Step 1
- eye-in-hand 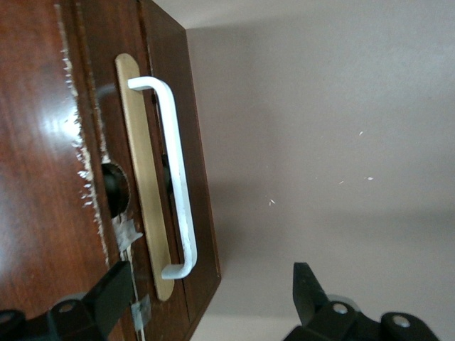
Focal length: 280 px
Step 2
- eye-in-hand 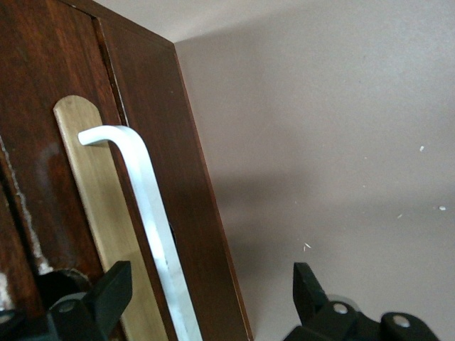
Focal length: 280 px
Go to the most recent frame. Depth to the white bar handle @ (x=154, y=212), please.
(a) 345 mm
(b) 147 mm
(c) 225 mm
b
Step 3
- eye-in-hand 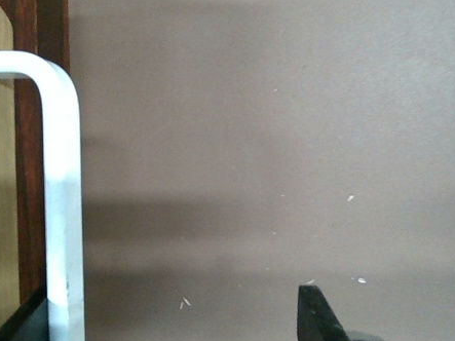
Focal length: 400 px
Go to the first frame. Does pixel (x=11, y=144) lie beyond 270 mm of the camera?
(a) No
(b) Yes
a
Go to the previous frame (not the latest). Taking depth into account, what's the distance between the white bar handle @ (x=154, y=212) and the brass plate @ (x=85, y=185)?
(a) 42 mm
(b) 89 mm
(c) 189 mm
a
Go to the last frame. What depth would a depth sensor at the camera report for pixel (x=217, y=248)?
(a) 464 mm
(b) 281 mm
b
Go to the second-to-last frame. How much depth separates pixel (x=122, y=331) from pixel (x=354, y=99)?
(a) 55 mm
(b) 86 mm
b
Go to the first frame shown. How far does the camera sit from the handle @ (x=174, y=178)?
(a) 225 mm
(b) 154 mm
a
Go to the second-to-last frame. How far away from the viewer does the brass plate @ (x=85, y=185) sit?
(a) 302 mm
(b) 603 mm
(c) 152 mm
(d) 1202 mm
c
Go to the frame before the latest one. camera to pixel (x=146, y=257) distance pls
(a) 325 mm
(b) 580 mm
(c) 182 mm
c
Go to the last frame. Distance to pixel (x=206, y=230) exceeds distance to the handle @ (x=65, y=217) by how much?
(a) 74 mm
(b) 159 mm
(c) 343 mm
b
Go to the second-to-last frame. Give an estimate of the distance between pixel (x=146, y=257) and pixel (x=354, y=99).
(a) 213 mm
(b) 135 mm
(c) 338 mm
a
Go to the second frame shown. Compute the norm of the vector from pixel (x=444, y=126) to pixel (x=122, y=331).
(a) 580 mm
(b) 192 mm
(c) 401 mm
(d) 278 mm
d
